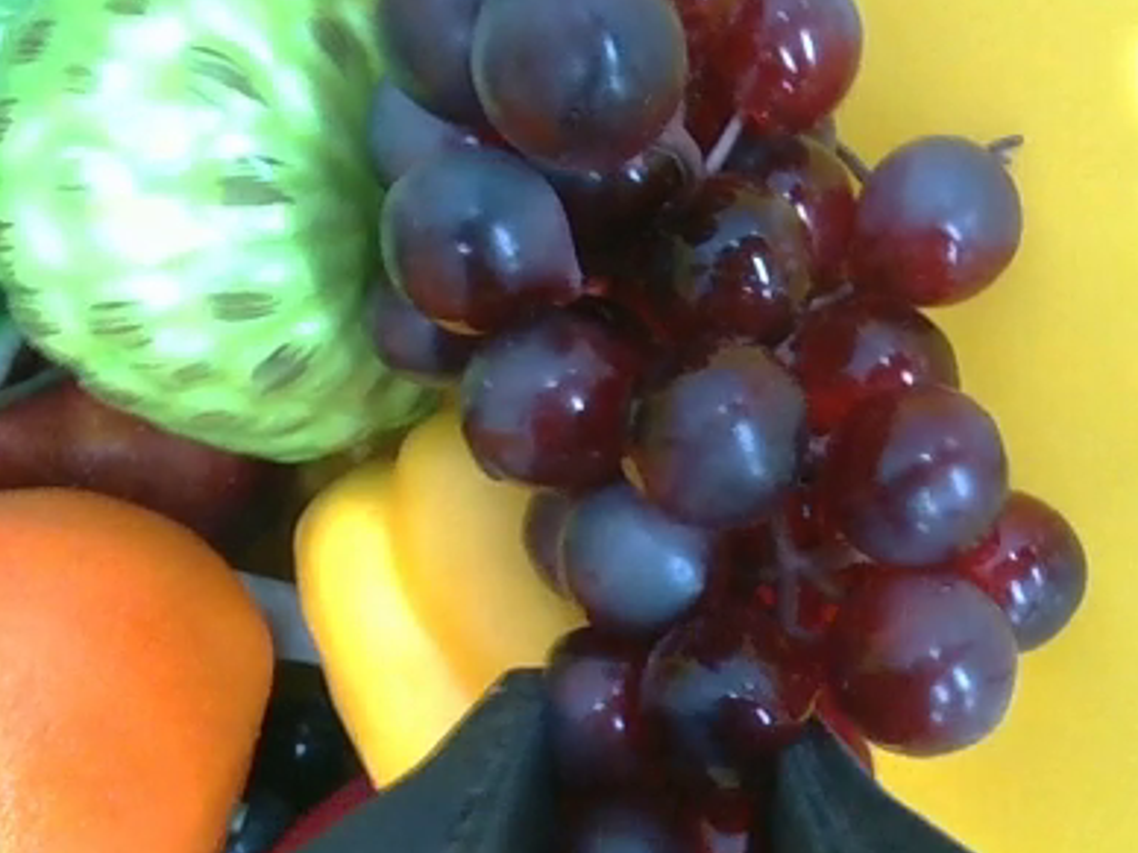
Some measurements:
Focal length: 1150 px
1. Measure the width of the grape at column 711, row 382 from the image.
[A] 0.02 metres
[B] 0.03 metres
[A] 0.02 metres
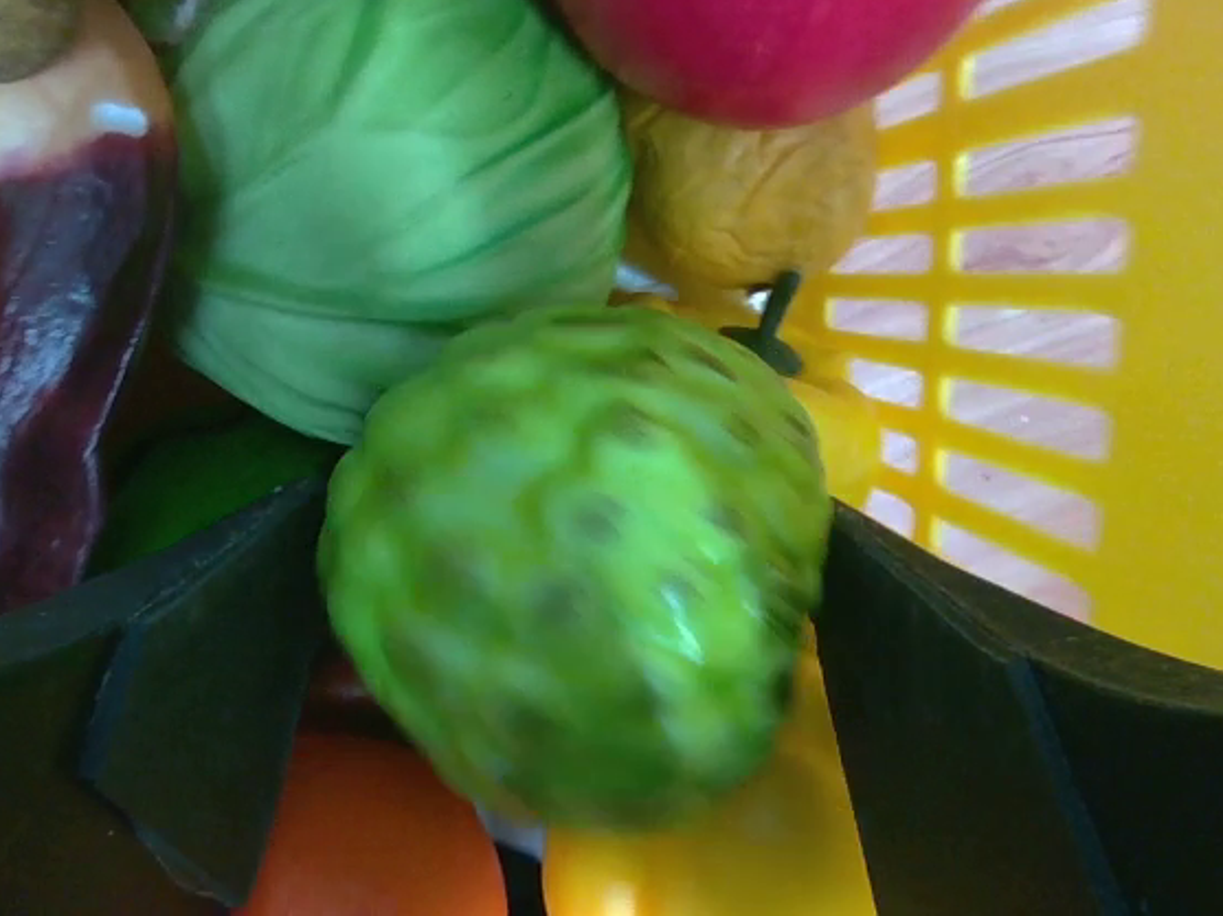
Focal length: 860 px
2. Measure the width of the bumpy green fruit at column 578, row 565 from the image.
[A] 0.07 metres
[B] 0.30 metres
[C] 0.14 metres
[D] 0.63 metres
[A] 0.07 metres
